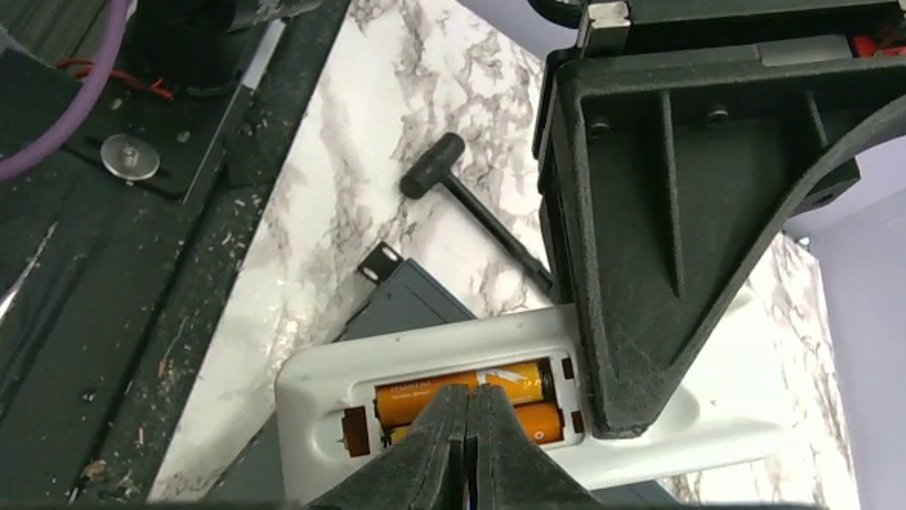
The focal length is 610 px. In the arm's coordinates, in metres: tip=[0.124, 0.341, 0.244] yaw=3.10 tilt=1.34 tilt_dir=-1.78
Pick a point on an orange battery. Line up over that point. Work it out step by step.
Orange battery: pixel (541, 420)
Where the gripper would land: (258, 495)
Offset right in the picture ≈ 0.014 m
Offset up in the picture ≈ -0.005 m, ignoring height (the point only appears above the landing spot because of the viewpoint)
Picture right, in the arm's axes = (cos(yaw), sin(yaw)) = (cos(3.10), sin(3.10)) = (-0.999, 0.042)
Picture up, in the arm's axes = (-sin(yaw), cos(yaw)) = (-0.042, -0.999)
Move = offset right × picture right + offset up × picture up = 0.014 × (-0.999, 0.042) + (-0.005) × (-0.042, -0.999) = (-0.014, 0.006) m
New position = tip + move = (0.124, 0.341) + (-0.014, 0.006) = (0.110, 0.347) m
Length of the move = √((-0.014)² + 0.006²) = 0.015 m
Lined up before the move (within 0.02 m)? 0.015 < 0.02, so yes
